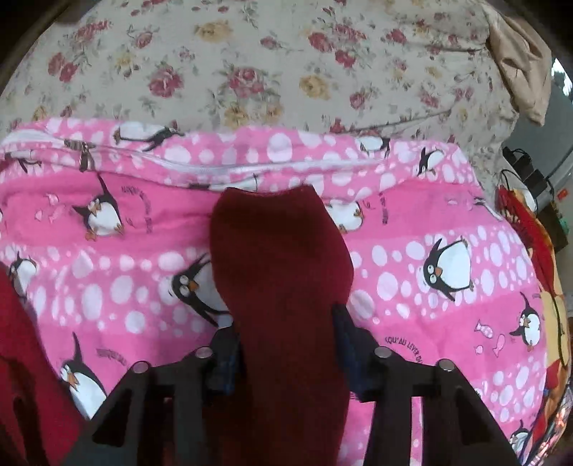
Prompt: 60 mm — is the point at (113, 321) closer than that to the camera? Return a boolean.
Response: False

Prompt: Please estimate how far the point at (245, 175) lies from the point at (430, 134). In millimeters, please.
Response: 211

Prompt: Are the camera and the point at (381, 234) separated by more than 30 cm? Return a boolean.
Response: False

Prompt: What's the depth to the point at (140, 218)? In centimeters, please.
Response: 13

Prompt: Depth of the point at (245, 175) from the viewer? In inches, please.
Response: 6

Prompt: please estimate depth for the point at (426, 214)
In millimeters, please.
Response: 167

